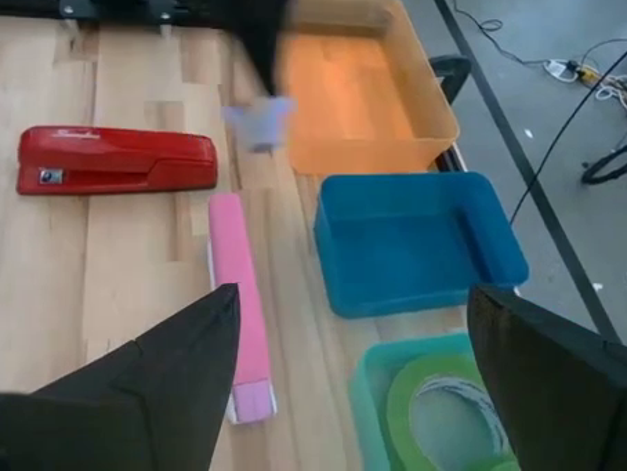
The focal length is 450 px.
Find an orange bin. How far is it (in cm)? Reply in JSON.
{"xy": [373, 125], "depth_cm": 56.2}
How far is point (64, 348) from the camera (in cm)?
35.7
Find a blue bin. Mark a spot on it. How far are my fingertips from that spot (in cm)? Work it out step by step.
Where the fingertips would meet: pixel (360, 301), depth ≈ 10.9 cm
Blue bin: pixel (413, 235), depth ≈ 48.4 cm
Forward = object depth − fingertip depth = 48.4 − 10.9 = 37.5 cm
Right of the fingertips ≈ 9.4 cm
Down from the fingertips ≈ -0.8 cm
Total distance = √(forward² + right² + down²) = √(37.5² + 9.4² + (-0.8)²) = 38.7 cm
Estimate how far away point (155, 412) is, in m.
0.061
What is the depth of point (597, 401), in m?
0.064
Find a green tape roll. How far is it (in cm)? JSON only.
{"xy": [448, 373], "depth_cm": 39.1}
